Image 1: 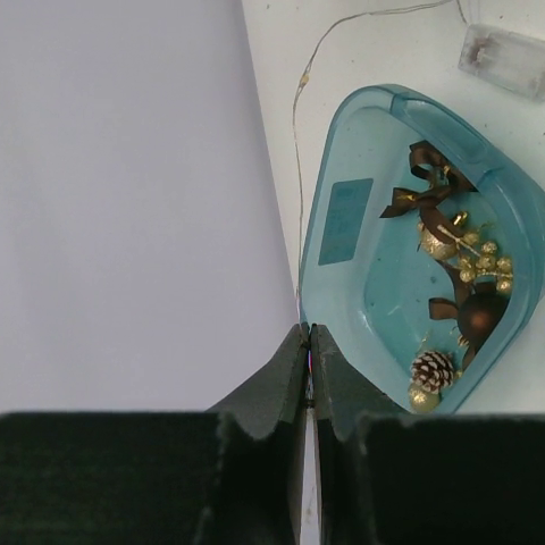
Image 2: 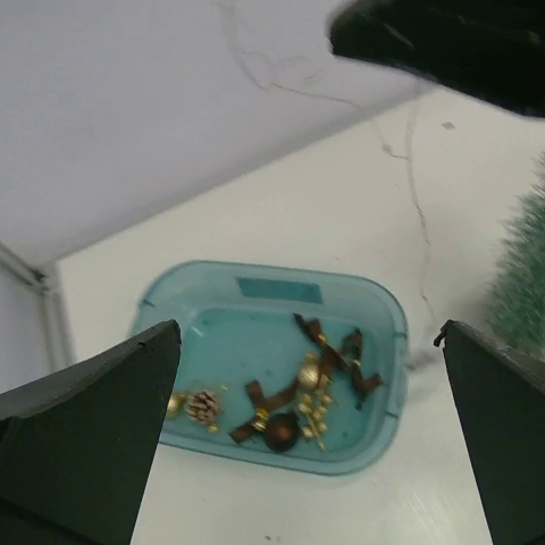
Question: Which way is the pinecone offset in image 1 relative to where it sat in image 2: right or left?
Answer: right

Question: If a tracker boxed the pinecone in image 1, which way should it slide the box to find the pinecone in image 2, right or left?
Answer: left

